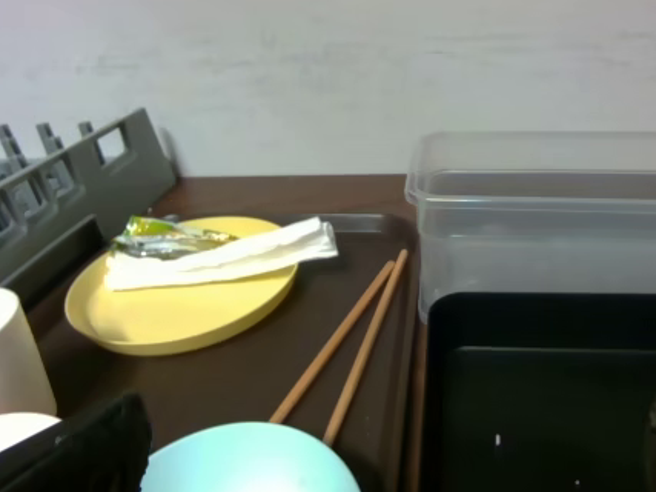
[request] Which is closer to where the photo was taken from, the surface at (461,277) or the surface at (206,202)? Tell me briefly.
[reply] the surface at (461,277)
[request] Which is closer to where the photo was taken from, the surface at (108,398) or the surface at (19,212)? Tell me briefly.
[reply] the surface at (108,398)
[request] Which is closer to where the photo was taken from, the surface at (622,322) or the surface at (590,59)? Tell me briefly.
[reply] the surface at (622,322)
[request] How far away from the viewer does the surface at (347,128) sit? Answer in a sentence.
[reply] I'd estimate 23.8 inches.
[request] Please determine how far apart the surface at (461,277) and the surface at (622,322) are. Answer in a sentence.
[reply] They're about 4.4 inches apart.
[request] For the log: distance between the surface at (590,59) and the surface at (19,212)? Tell me briefly.
[reply] Roughly 22.1 inches.
